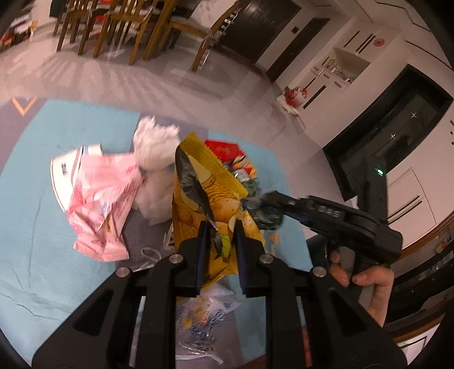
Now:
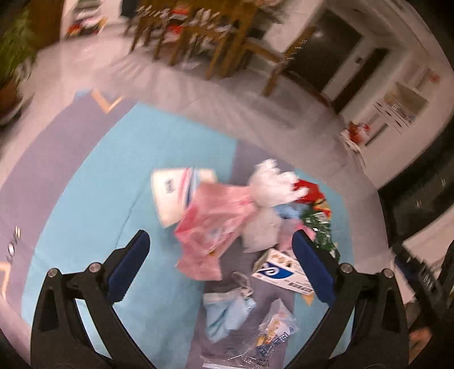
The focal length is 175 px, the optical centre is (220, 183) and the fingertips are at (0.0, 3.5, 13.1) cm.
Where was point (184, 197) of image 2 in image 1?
[75, 177]
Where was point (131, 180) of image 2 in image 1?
[42, 172]
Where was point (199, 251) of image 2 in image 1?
[90, 228]
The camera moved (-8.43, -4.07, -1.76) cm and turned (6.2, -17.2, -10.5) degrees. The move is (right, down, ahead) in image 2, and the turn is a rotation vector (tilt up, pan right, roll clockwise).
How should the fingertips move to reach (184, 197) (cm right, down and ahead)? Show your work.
In image 1: (75, 177)
Lens distortion: too large to triangulate
Depth by eye ≈ 27.1 cm
Right of the camera ≈ -5.7 cm
Down from the camera ≈ 2.3 cm
Offset = (right, down, depth) - fingertips = (-5.7, 2.3, 27.1) - (0.0, 3.5, 13.1) = (-5.7, -1.2, 14.0) cm
Would the fingertips close on that exact spot? no
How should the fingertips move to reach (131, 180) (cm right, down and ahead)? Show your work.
In image 1: (42, 172)
Lens distortion: too large to triangulate
Depth by eye ≈ 29.0 cm
Right of the camera ≈ -16.3 cm
Down from the camera ≈ -0.4 cm
Offset = (right, down, depth) - fingertips = (-16.3, -0.4, 29.0) - (0.0, 3.5, 13.1) = (-16.3, -3.9, 15.9) cm
Would the fingertips close on that exact spot? no
